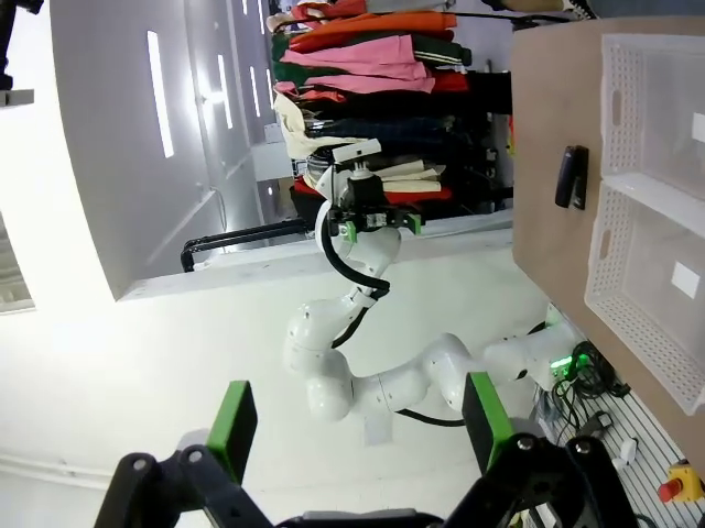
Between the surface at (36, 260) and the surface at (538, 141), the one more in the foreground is the surface at (538, 141).
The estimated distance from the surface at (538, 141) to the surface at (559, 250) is 9.5in.
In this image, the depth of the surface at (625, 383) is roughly 29.3in.
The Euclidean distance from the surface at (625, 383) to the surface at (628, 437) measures 5.2in.
